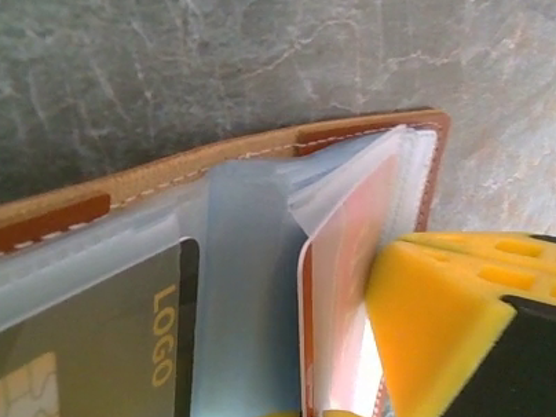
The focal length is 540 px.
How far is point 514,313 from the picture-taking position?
3.44 inches

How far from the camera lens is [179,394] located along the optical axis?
0.081 metres

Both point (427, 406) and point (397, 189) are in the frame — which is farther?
point (397, 189)

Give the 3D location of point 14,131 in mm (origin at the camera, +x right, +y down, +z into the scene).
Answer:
(-30, -9, 63)

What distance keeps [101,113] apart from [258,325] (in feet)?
0.128

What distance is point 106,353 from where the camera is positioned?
6.5 cm

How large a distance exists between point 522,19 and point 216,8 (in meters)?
0.112

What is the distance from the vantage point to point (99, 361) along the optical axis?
6.5 cm

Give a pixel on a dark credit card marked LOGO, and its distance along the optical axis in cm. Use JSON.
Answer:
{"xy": [48, 372], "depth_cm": 5.9}

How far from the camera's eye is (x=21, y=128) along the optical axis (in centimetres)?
6.3

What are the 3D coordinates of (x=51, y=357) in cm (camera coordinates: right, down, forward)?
(-2.4, 1.6, 5.9)

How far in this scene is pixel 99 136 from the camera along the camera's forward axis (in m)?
0.071

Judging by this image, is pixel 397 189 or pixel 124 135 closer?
pixel 124 135

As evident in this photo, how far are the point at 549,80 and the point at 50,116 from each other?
0.178 meters

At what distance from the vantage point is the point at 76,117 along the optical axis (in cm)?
6.8

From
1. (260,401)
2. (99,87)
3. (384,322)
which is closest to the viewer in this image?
(99,87)

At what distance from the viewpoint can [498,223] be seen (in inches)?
8.13

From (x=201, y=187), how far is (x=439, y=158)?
87 mm
